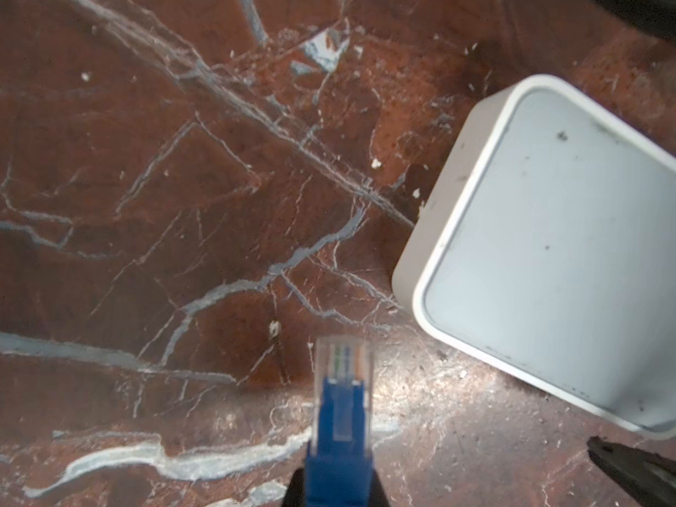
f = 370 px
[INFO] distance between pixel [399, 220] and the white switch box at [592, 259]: 5.5 centimetres.
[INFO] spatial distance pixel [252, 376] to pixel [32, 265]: 7.1 centimetres.
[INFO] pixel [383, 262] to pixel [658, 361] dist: 8.8 centimetres.
